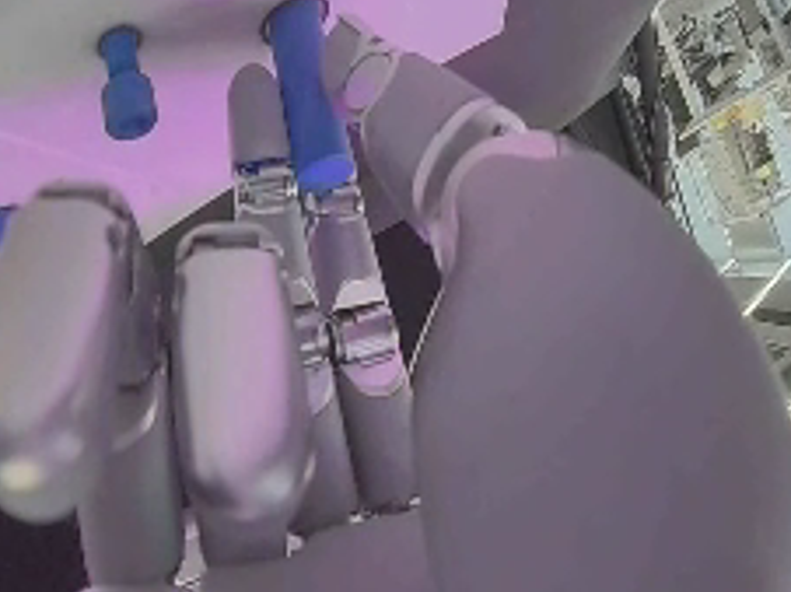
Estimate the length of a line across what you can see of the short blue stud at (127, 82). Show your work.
Real size ≈ 2.3 cm
Edge pixels: (124, 25), (131, 137)
Apparent size = √((131 - 124)² + (137 - 25)²) = 112 px
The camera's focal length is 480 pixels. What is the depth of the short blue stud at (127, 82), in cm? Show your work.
Depth = focal length · real size / apparent size = 480 · 2.3 / 112 = 9.9 cm
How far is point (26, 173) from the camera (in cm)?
11.7
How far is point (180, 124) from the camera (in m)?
0.152
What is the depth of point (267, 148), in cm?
12.3
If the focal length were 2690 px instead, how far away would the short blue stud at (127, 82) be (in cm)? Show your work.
Depth = focal length · real size / apparent size = 2690 · 2.3 / 112 = 55.2 cm
